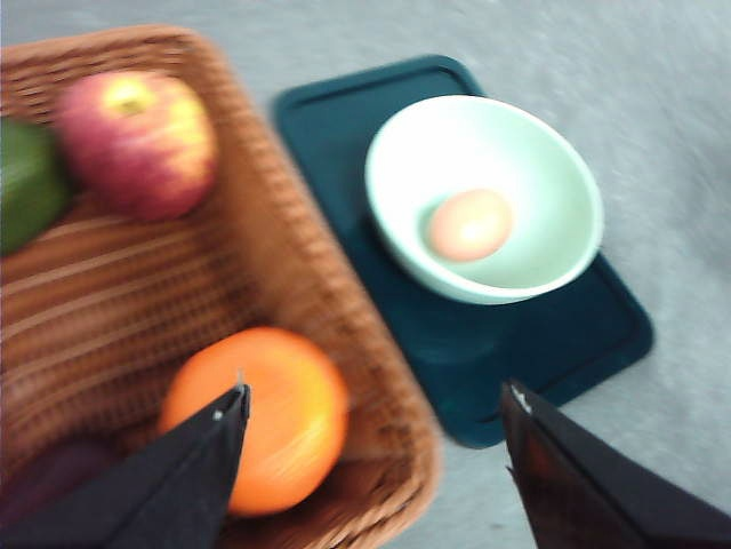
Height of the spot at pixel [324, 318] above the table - 5cm
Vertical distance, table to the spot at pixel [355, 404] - 4cm
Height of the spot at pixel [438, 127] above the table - 4cm
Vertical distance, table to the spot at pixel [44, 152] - 6cm
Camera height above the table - 29cm
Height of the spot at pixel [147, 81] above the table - 8cm
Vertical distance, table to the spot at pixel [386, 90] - 0cm
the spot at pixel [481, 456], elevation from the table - 0cm
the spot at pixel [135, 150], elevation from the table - 8cm
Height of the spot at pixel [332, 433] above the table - 6cm
